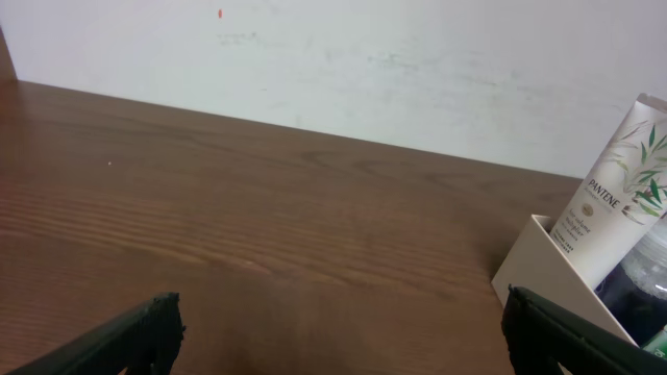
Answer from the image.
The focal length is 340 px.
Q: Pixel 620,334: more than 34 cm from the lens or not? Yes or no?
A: no
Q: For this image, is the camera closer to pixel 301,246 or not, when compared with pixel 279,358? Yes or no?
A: no
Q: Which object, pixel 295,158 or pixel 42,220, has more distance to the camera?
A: pixel 295,158
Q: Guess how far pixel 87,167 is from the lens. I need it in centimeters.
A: 40
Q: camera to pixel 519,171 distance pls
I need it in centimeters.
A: 63
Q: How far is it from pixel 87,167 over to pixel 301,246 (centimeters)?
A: 28
